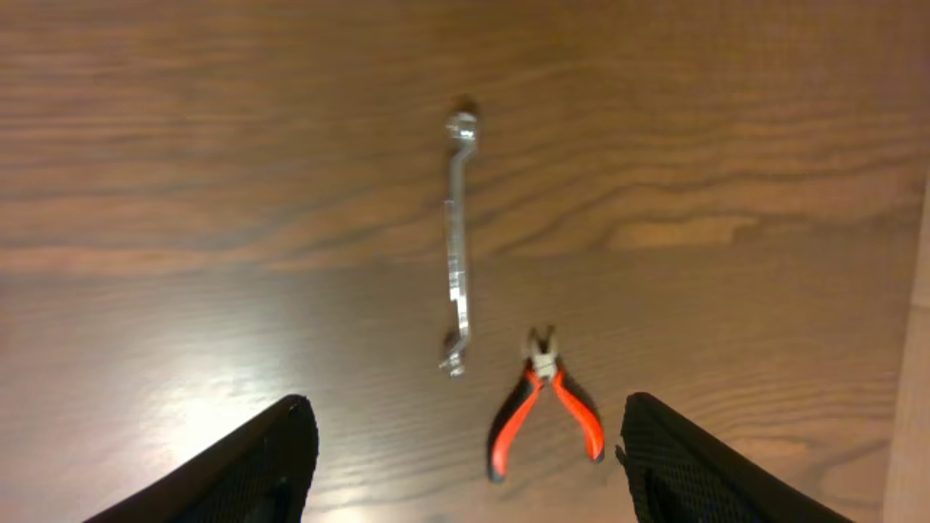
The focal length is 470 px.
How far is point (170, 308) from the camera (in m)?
0.272
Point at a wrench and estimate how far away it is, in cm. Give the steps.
Position in the image: (462, 122)
Edge pixels: (455, 375), (461, 112)
Size in the image = √((461 - 455)² + (375 - 112)²) = 263 px
Physical size ≈ 16.7 cm
Distance = focal length · physical size / size in the image = 470 · 16.7 / 263 = 29.8 cm
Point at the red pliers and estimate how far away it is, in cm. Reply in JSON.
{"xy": [544, 371], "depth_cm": 31.6}
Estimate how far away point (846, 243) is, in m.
0.361
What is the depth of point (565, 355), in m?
0.327
